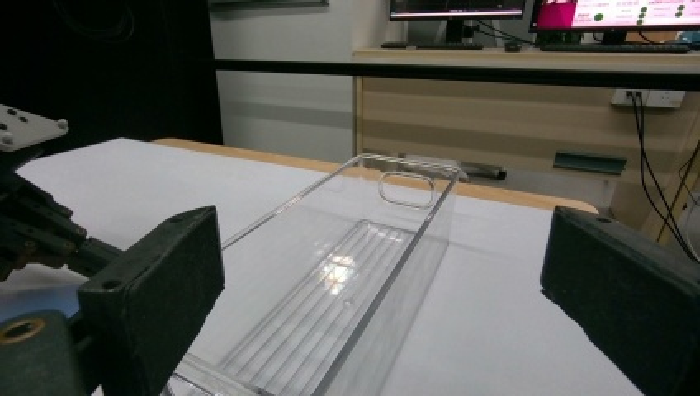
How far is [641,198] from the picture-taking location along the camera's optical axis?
47.93 inches

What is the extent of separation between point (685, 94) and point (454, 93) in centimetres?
67.8

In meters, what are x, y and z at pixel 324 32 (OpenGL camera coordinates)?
(-0.100, 0.668, -1.445)

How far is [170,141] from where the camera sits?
2.465ft

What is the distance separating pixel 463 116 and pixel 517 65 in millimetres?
255

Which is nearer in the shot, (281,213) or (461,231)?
(281,213)

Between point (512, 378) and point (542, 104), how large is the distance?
127.3cm

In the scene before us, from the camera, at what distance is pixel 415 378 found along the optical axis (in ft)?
0.657

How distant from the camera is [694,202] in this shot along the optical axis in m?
1.127

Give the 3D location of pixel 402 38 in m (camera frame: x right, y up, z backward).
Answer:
(0.291, 0.876, -1.973)

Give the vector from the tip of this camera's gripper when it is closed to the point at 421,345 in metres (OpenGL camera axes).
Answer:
(0.036, -0.086, -0.110)

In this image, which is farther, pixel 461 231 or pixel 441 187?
pixel 461 231

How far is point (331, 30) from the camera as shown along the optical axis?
1.434m

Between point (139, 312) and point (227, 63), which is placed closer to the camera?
point (139, 312)

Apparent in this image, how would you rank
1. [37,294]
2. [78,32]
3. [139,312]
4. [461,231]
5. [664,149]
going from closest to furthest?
[139,312] < [37,294] < [461,231] < [664,149] < [78,32]

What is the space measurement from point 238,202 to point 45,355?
1.265 ft

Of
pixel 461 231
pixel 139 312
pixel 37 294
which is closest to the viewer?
pixel 139 312

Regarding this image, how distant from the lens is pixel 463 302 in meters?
0.259

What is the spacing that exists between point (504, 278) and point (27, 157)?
0.358 metres

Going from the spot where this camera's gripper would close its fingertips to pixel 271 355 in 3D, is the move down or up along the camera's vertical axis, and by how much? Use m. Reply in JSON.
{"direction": "down", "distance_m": 0.090}

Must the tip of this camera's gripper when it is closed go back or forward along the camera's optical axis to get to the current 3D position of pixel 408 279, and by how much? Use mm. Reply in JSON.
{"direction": "forward", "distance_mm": 87}

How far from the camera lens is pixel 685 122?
1.084 m

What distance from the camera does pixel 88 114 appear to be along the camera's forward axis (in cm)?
131.5

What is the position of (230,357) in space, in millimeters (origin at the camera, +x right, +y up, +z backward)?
(-72, -97, -216)

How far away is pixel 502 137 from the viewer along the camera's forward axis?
135.4 centimetres

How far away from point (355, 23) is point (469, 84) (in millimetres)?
515

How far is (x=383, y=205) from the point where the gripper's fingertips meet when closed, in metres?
0.245
